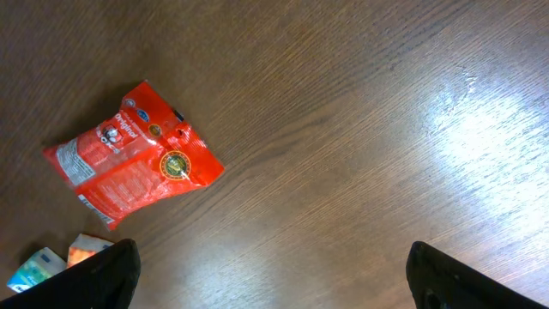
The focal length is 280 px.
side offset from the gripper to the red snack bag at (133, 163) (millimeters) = 130 left
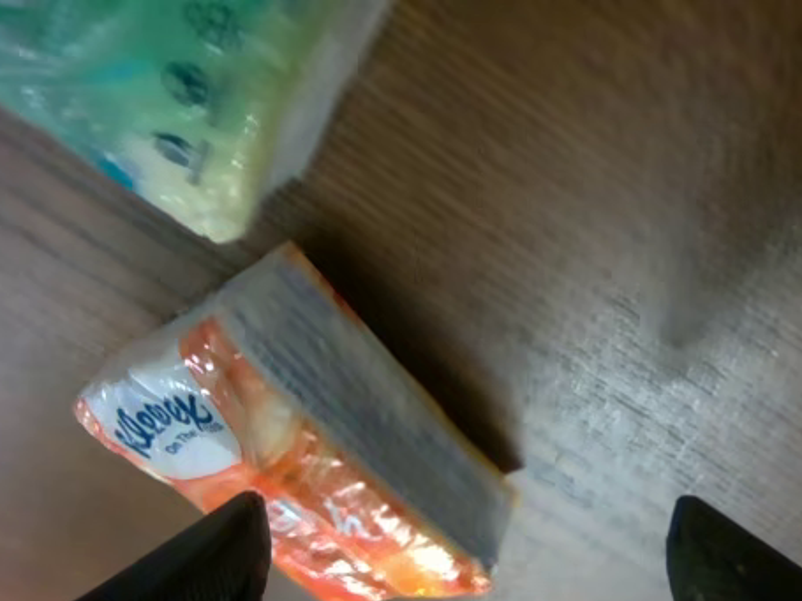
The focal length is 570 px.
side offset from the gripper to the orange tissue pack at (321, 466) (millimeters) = 23 left
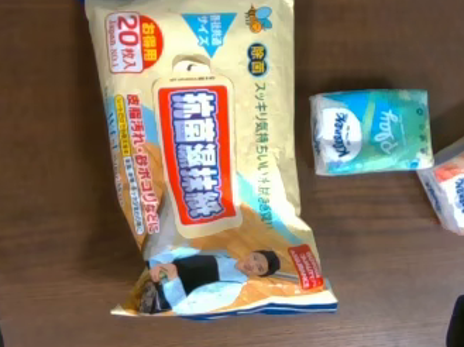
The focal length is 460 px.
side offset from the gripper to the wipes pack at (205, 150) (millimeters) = 13 left
